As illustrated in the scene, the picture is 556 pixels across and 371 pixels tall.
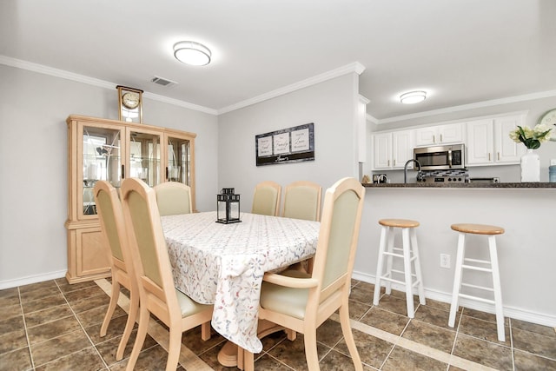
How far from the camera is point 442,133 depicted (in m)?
4.22

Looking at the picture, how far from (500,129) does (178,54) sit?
14.4 ft

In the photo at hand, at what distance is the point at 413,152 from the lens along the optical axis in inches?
176

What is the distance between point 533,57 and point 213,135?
4158 millimetres

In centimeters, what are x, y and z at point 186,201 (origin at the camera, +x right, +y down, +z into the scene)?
(-100, 17, 279)

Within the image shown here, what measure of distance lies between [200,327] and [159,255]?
1095 millimetres

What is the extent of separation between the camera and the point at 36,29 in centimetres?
212

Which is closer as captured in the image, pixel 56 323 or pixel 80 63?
pixel 56 323

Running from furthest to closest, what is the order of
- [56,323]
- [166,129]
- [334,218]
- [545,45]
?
[166,129] > [545,45] > [56,323] > [334,218]

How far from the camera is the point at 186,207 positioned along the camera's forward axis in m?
2.79

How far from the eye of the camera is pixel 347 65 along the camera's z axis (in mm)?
2750

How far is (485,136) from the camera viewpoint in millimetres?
3863

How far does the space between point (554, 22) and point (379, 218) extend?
83.7 inches

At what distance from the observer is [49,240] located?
2867 mm

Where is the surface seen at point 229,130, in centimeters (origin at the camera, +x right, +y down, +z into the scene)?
(-80, -90, 424)

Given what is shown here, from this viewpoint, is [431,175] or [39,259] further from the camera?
[431,175]

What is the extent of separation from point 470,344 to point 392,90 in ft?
10.1

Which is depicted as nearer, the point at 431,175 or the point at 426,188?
the point at 426,188

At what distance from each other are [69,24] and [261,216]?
2.22 meters

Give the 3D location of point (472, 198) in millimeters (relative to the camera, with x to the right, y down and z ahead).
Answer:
(1688, 113, 2234)

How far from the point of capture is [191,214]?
2.53 meters

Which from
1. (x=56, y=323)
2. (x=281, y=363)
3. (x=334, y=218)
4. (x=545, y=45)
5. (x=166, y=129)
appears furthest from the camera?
(x=166, y=129)

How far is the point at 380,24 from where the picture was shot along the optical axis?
2.09 metres
